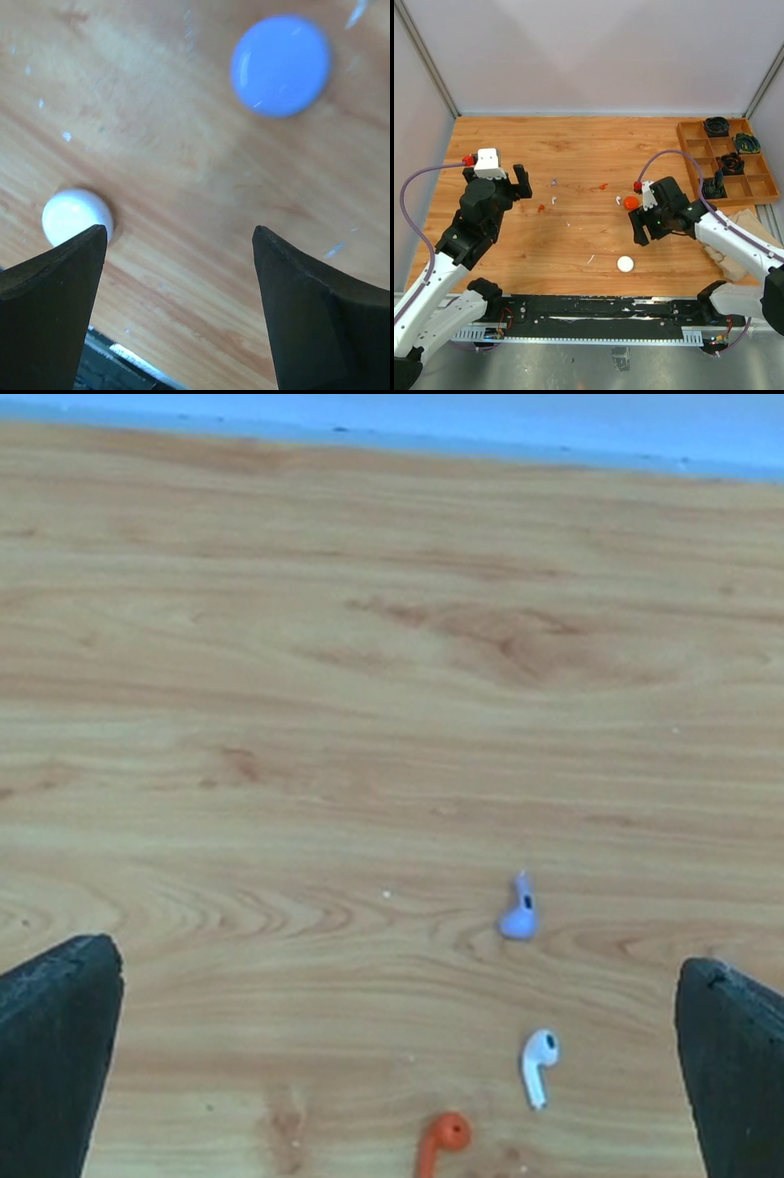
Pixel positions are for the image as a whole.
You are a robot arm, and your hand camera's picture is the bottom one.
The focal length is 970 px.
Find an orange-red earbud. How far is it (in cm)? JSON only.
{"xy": [441, 1144], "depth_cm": 39.0}
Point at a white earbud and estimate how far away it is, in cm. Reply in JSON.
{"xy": [538, 1062], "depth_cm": 40.8}
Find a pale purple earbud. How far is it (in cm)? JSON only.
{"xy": [517, 909], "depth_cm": 44.0}
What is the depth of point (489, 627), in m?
0.533
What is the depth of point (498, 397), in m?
0.607
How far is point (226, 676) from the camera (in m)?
0.502
